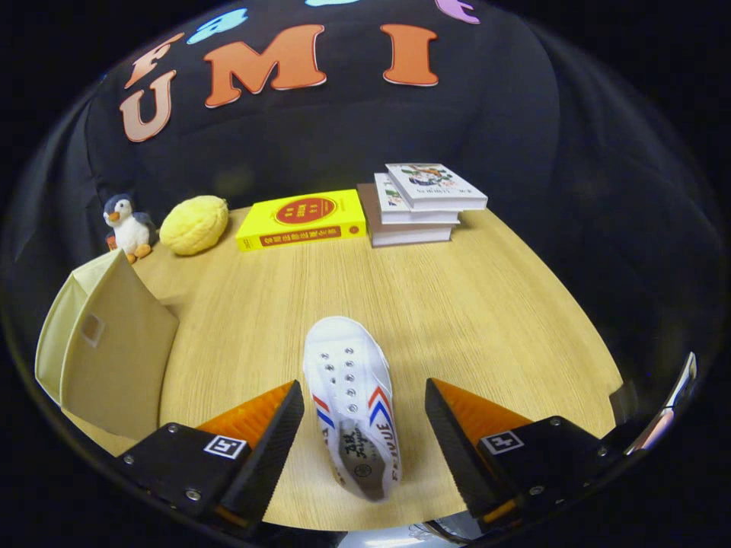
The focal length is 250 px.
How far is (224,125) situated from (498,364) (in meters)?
0.89

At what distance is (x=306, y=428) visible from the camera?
0.679ft

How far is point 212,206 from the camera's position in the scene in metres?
0.46

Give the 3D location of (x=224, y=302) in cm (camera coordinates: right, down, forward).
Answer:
(-23.3, 5.2, 36.3)

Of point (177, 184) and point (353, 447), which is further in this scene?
point (177, 184)

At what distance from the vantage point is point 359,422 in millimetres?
167

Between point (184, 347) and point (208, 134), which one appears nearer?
point (184, 347)

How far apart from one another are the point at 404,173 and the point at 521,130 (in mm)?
496

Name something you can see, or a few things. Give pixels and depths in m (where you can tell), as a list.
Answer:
- tabletop (476,304): 0.337 m
- yellow book (301,219): 0.479 m
- beige storage box (106,365)
- white shoe (353,403): 0.182 m
- toy penguin (129,227)

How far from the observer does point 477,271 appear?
396 millimetres

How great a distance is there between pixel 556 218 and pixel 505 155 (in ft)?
1.27

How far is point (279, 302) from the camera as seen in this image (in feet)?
1.19

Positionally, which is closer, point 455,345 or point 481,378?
point 481,378

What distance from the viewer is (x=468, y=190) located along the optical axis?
0.43 meters

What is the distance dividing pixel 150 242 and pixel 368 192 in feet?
2.10

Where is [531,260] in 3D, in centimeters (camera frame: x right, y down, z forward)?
(32.5, -3.3, 41.0)

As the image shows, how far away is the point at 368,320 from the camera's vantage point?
327 millimetres

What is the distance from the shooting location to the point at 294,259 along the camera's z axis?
0.44 m
